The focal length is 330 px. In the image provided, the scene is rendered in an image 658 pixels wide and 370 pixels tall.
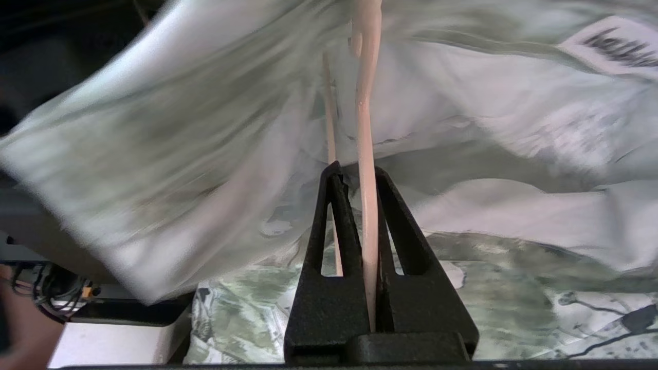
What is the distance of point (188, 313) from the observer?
430 mm

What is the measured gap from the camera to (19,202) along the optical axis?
0.24 m

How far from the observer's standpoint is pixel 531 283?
0.21m

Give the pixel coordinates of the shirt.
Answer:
[216,134]

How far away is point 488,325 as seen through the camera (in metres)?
0.21

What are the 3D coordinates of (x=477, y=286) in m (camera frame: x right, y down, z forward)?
(0.100, 0.069, 0.228)

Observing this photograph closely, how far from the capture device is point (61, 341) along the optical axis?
1.302ft

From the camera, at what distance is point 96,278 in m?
0.41

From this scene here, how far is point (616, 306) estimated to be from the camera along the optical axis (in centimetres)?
18.0

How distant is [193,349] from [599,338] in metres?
0.33

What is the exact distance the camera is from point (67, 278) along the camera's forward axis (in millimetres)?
455

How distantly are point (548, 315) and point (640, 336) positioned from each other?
0.04m

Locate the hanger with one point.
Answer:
(364, 154)

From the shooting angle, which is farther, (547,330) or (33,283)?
(33,283)

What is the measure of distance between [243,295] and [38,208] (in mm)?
172

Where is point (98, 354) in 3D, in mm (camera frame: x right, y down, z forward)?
(-272, 197, 386)

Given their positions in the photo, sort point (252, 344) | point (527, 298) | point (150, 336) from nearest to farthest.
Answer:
1. point (527, 298)
2. point (252, 344)
3. point (150, 336)

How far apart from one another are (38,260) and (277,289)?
359mm
